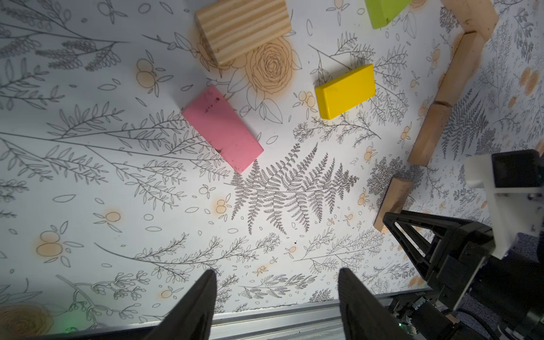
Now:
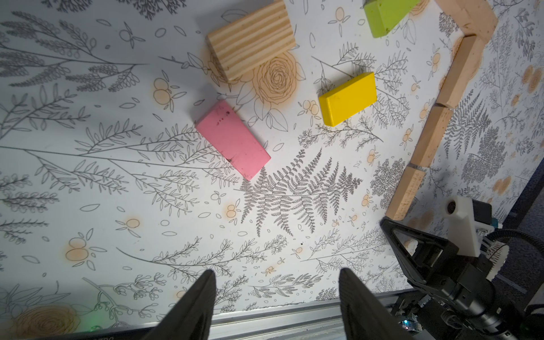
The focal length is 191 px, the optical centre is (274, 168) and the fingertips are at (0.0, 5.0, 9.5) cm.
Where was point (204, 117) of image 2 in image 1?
[191, 103]
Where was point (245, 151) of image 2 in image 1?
[236, 142]
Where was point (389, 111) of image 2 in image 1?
[388, 107]
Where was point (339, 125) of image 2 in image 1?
[336, 119]
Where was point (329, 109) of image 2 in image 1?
[326, 101]
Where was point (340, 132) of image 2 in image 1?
[337, 127]
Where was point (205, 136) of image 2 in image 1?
[193, 124]
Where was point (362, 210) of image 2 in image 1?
[358, 210]
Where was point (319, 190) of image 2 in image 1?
[314, 187]
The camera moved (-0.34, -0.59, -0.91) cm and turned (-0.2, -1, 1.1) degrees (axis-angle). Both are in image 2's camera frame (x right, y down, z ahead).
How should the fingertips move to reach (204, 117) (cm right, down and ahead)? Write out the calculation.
Match in image 1: (191, 103)
Lens distortion: small
Corrected for the turn = (191, 103) rotated by (0.2, 1, -1.1) degrees = (194, 104)
Disparity in y = 104 - 117 = -13 px
Pixels from centre = 104 - 168 = -64 px
Depth = (focal length * move down - pixels from centre * move ahead) / disparity = (191 * (-0.59) - (-64) * (-0.91)) / (-13) = (-112.69 - 58.24) / (-13) = -170.93 / (-13) = 13.1 cm
Right of the camera: about -4.9 cm
Down from the camera: about -3.3 cm
Offset = (right, down, depth) - fingertips = (-4.9, -3.3, 13.1) - (0.0, 5.0, 9.5) = (-4.9, -8.3, 3.6) cm
Would closing now pinch that exact spot? no
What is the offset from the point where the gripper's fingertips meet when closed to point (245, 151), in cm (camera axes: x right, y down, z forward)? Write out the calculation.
Match in image 1: (236, 142)
Lens distortion: small
Corrected for the turn = (236, 142) rotated by (0.2, 1, -1.1) degrees = (239, 142)
Disparity in y = 142 - 151 = -9 px, too small to triangulate
Estimated depth: about 15.7 cm
Right of the camera = (x - centre x) * depth / focal length = (245 - 274) * 15.7 / 191 = -2.4 cm
Down from the camera = (y - centre y) * depth / focal length = (151 - 168) * 15.7 / 191 = -1.4 cm
Offset = (right, down, depth) - fingertips = (-2.4, -1.4, 15.7) - (0.0, 5.0, 9.5) = (-2.4, -6.4, 6.2) cm
Would closing now pinch that exact spot? no
